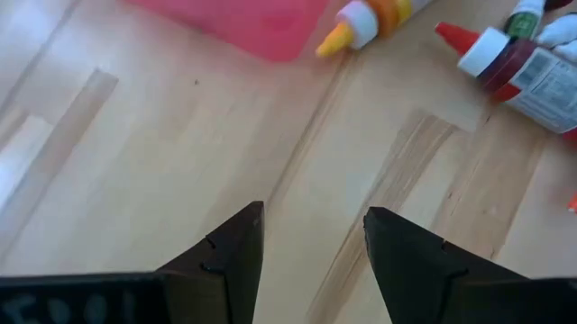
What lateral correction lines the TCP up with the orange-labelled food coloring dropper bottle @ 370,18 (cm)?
Maybe 4 cm right.
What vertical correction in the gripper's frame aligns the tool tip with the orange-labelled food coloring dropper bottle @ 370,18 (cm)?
Move the gripper 8 cm up.
